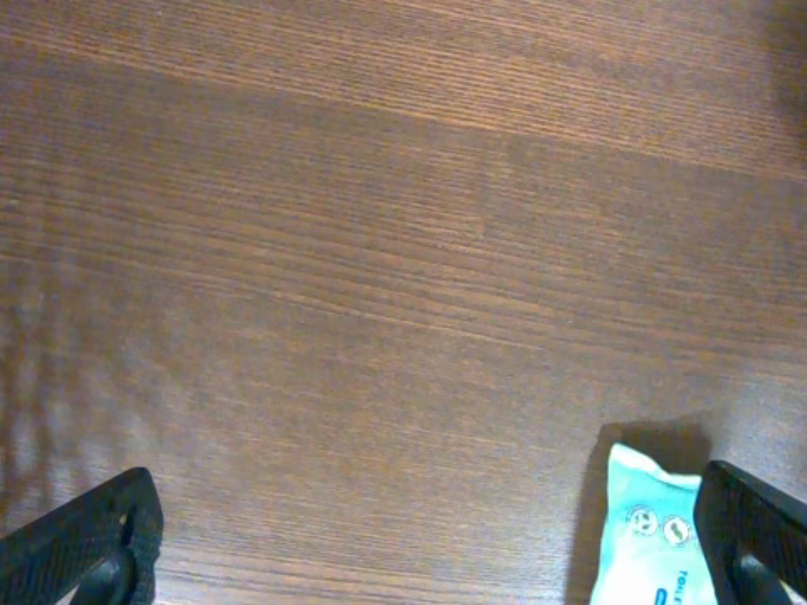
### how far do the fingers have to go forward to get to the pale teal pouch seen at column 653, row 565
The approach depth from the fingertips to the pale teal pouch seen at column 653, row 565 is about 11.3 cm.

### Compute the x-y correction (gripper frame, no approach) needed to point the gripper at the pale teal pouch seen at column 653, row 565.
The in-plane displacement from the gripper axis to the pale teal pouch seen at column 653, row 565 amounts to 11.0 cm right and 16.2 cm down.

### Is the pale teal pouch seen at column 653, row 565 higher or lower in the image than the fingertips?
The pale teal pouch seen at column 653, row 565 is lower in the image.

